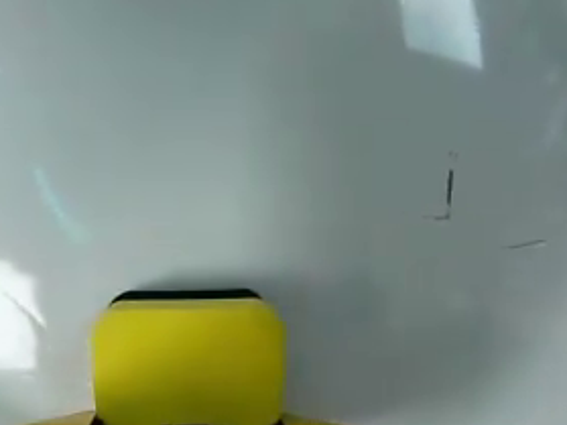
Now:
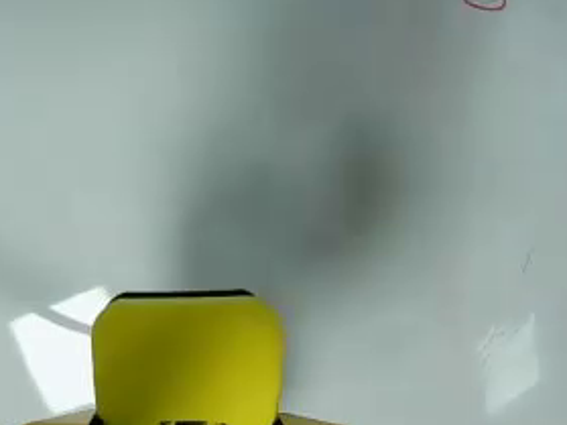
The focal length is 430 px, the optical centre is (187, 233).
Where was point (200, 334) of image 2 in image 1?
moved
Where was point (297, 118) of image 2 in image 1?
out of view
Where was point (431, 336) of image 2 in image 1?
out of view
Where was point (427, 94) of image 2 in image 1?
[29, 57]
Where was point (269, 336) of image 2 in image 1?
moved
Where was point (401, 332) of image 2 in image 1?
out of view
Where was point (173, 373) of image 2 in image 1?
moved
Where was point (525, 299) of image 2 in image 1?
out of view
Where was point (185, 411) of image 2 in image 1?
moved
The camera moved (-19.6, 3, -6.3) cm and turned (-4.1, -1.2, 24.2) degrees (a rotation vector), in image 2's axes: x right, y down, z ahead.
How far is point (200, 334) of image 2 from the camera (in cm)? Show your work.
Same point in image 1: it moved, so can't triangulate
Estimated depth ~ 10.0 cm
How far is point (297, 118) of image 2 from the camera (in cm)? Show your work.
Same point in image 1: out of view, so can't triangulate
Estimated depth ~ 18.9 cm
